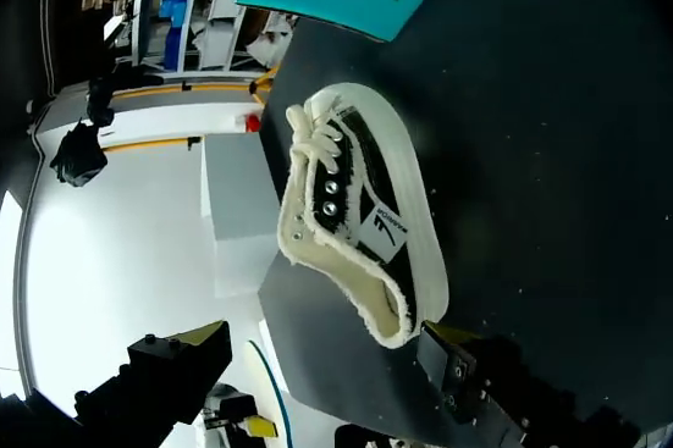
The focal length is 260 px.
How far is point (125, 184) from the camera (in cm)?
150.2
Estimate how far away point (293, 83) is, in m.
0.399
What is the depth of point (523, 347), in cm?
13.3
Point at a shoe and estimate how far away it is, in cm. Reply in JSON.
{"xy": [356, 221], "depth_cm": 18.3}
